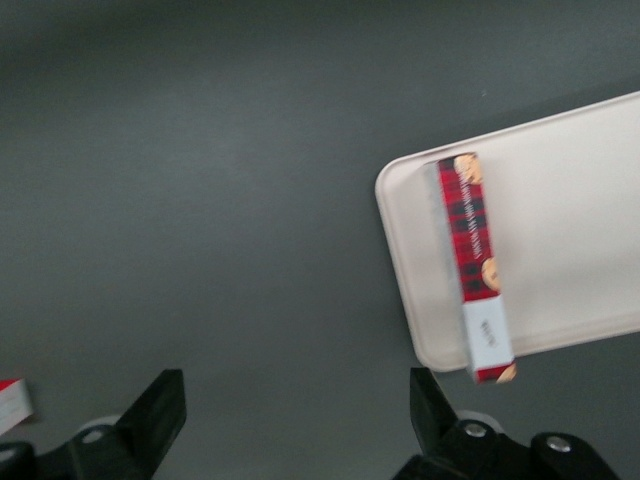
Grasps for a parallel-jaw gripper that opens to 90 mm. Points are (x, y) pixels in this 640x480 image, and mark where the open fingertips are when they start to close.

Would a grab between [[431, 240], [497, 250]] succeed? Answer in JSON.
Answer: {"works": true}

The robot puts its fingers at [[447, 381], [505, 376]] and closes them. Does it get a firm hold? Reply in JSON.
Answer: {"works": false, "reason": "slips"}

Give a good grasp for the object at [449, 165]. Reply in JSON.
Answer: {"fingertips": [[441, 273], [497, 262]]}

